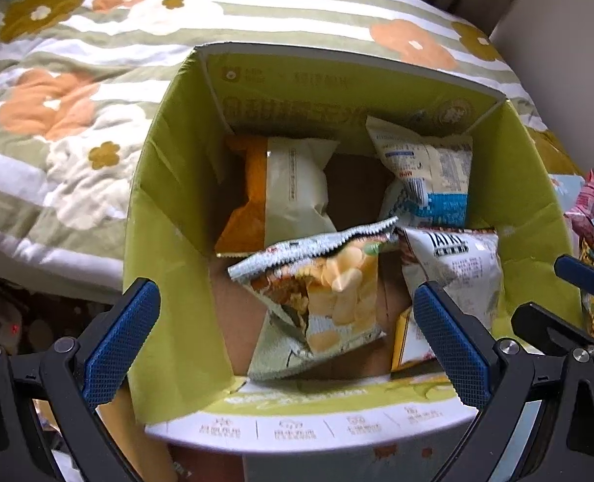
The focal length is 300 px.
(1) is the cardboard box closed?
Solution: no, it's open at the top.
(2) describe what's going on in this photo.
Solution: an open cardboard box with yellow-green inner walls holds several small snack packets. it sits beside a striped floral bed cover, and black gripper fingers with blue textured pads reach in from the bottom and right edges.
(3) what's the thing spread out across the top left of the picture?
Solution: it's a striped quilt or bed cover with orange, white and mustard flowers on it.
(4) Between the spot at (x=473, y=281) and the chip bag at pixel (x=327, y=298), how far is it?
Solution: ~120 millimetres
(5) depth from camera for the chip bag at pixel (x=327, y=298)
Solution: The chip bag at pixel (x=327, y=298) sits about 185 millimetres away.
